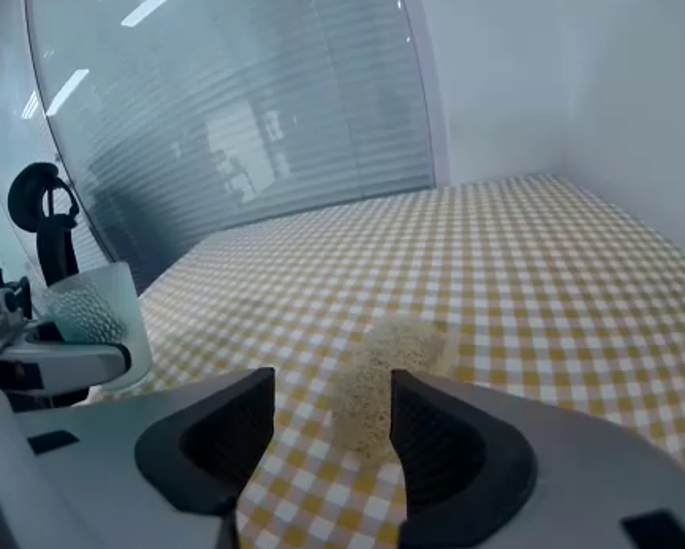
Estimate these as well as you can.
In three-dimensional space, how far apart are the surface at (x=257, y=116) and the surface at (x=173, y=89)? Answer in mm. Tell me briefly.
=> Best guess: 222 mm.
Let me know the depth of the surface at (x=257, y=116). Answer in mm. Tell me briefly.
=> Somewhere near 410 mm.
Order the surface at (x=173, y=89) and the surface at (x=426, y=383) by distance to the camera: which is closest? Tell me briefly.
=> The closer one is the surface at (x=426, y=383).
